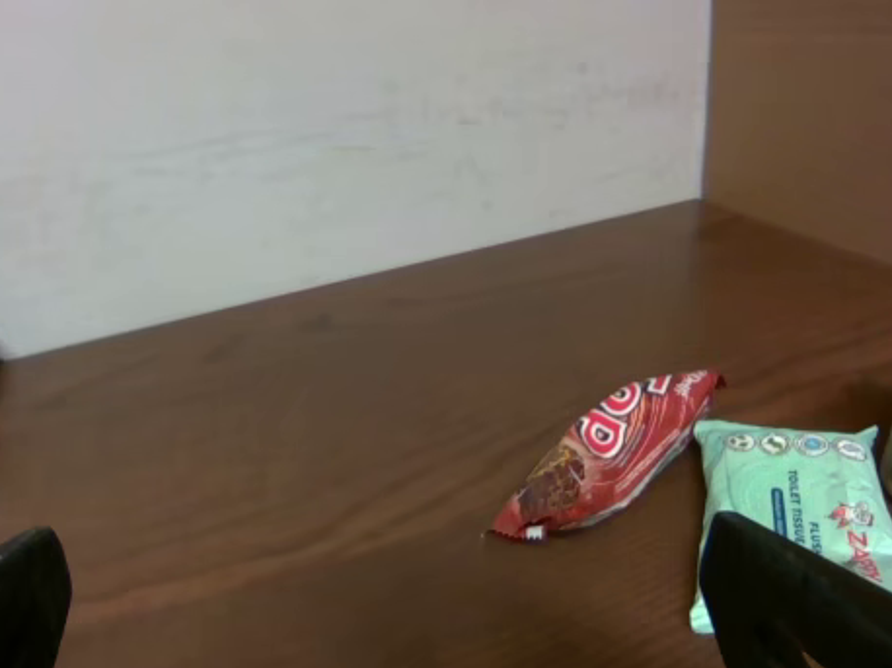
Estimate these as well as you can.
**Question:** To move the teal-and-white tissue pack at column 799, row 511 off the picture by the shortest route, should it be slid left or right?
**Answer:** right

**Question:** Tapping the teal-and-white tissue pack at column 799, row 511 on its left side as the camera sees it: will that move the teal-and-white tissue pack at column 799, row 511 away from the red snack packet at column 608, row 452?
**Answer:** yes

